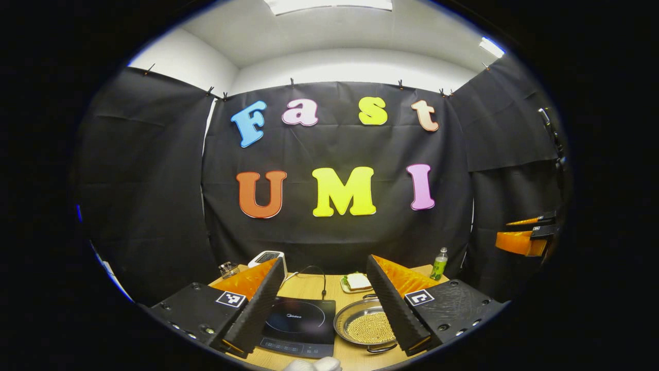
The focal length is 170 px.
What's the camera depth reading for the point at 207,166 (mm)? 853 millimeters
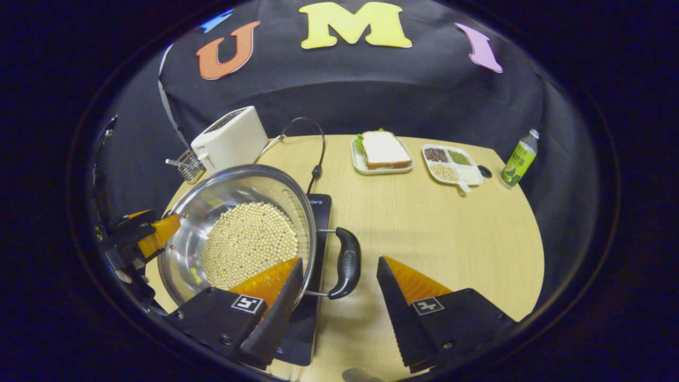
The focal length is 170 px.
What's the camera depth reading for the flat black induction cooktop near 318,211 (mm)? 260 millimeters
